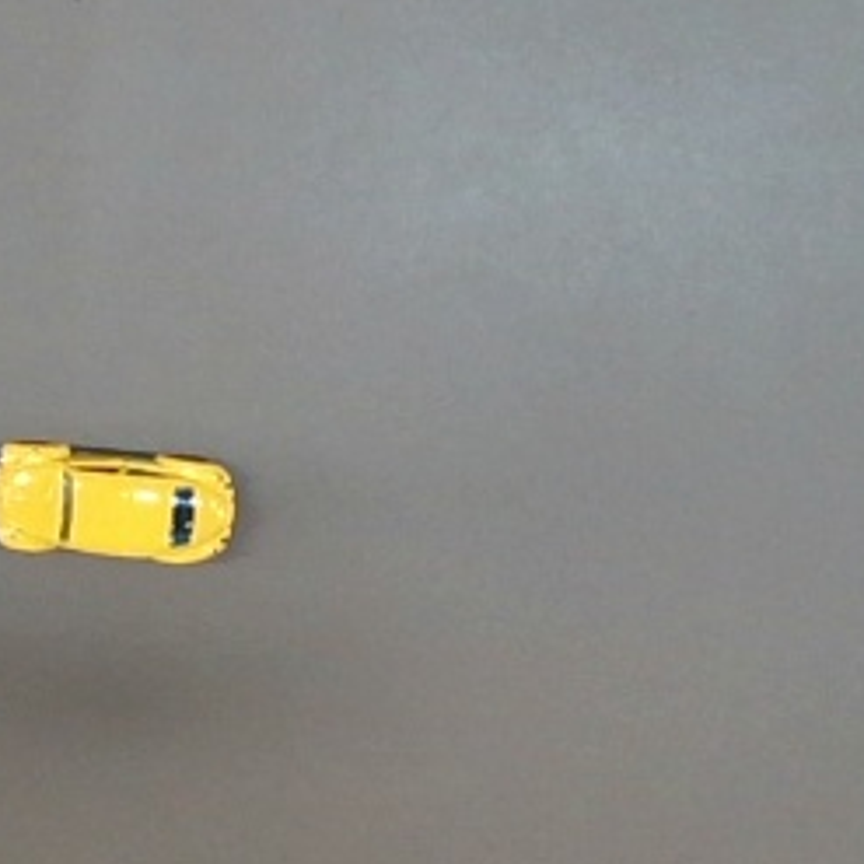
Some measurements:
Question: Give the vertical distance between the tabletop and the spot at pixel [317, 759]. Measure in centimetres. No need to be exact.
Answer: around 0 cm

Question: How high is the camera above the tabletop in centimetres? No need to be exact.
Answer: around 60 cm

